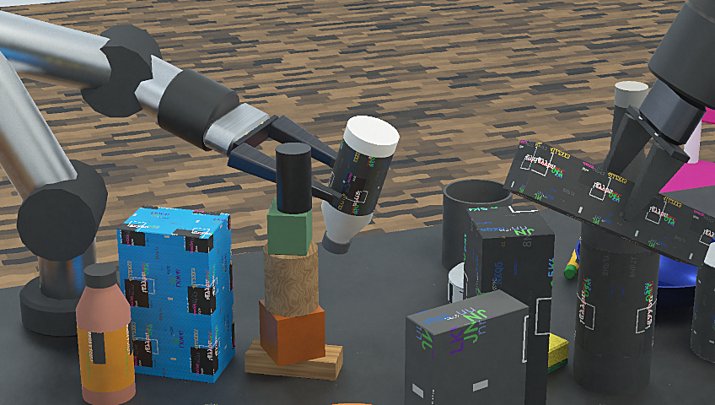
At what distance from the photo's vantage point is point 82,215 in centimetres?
148.2

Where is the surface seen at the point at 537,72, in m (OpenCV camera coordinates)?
(0.604, -0.434, 4.886)

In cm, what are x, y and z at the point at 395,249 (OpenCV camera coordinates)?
(4.5, 5.6, 174.1)

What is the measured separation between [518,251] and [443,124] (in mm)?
3134

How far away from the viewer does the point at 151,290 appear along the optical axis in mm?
1413

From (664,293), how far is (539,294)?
288 mm

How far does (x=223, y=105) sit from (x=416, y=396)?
48.9cm

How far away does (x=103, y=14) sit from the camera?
5.62 metres

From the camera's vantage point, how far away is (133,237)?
1396 mm

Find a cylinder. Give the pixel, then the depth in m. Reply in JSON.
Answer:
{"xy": [291, 283], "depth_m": 1.398}

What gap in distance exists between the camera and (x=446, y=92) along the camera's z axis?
4.68 metres

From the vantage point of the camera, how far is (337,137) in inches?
168.16

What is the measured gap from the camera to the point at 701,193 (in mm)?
1910

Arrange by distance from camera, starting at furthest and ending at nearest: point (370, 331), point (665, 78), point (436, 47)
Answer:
point (436, 47) → point (370, 331) → point (665, 78)

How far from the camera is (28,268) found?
3.41m

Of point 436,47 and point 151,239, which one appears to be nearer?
point 151,239

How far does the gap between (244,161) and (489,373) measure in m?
0.43

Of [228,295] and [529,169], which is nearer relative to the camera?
[529,169]
